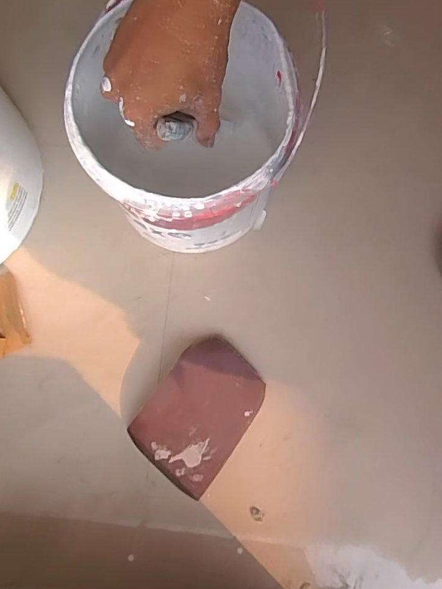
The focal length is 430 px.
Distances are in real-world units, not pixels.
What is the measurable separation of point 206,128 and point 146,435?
0.307 meters

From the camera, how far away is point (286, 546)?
1.489ft

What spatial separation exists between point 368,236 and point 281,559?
0.351 metres

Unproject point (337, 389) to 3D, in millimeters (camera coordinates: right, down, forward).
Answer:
(125, 98, 489)

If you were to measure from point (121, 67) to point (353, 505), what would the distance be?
457 mm

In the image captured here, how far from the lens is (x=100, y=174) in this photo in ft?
0.968

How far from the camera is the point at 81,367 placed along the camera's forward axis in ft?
1.545

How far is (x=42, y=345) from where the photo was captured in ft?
1.544

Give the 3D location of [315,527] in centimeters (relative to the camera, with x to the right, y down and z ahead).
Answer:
(9.0, 22.2, 46.0)

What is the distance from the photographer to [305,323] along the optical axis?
49.9cm

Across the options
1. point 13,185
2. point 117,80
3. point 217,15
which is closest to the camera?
point 217,15

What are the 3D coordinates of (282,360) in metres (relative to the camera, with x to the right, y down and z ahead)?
(0.065, 0.067, 0.478)

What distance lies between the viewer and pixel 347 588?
45.0cm

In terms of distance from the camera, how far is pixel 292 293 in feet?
1.649

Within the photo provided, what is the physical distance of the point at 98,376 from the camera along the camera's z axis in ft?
1.537

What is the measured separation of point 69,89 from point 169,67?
3.71 inches

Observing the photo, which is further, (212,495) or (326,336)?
(326,336)

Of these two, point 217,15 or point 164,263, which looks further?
point 164,263

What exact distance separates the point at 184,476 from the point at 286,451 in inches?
4.16

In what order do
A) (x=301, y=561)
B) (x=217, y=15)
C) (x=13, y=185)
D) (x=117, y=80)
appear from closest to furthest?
(x=217, y=15)
(x=117, y=80)
(x=13, y=185)
(x=301, y=561)

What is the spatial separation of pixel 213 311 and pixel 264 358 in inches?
2.94

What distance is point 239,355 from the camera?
46.4cm

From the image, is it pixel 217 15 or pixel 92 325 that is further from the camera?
pixel 92 325
